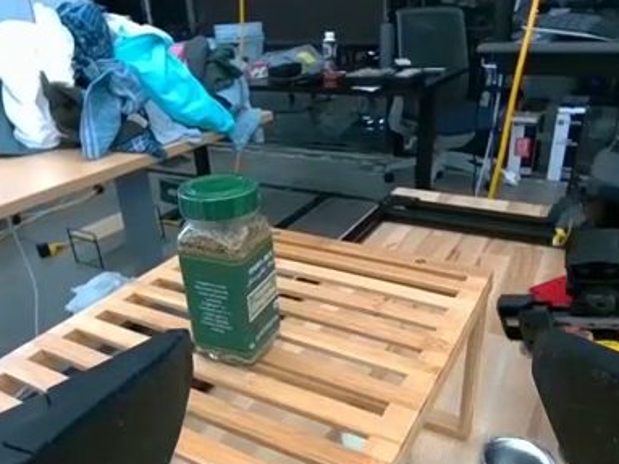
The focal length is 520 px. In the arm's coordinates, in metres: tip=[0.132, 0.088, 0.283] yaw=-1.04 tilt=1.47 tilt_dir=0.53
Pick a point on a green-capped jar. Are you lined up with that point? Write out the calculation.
Green-capped jar: pixel (228, 265)
Going straight down, the gripper lands: below the picture
Offset right in the picture ≈ -0.058 m
Offset up in the picture ≈ 0.168 m
Picture right, in the arm's axes = (cos(yaw), sin(yaw)) = (cos(-1.04), sin(-1.04)) = (0.506, -0.862)
Picture up, in the arm's axes = (-sin(yaw), cos(yaw)) = (0.862, 0.506)
Move = offset right × picture right + offset up × picture up = -0.058 × (0.506, -0.862) + 0.168 × (0.862, 0.506) = (0.115, 0.135) m
New position = tip + move = (0.132, 0.088) + (0.115, 0.135) = (0.247, 0.223) m
Distance to move = √(0.115² + 0.135²) = 0.177 m
Lined up (within 0.02 m)? 0.177 ≥ 0.02, so no
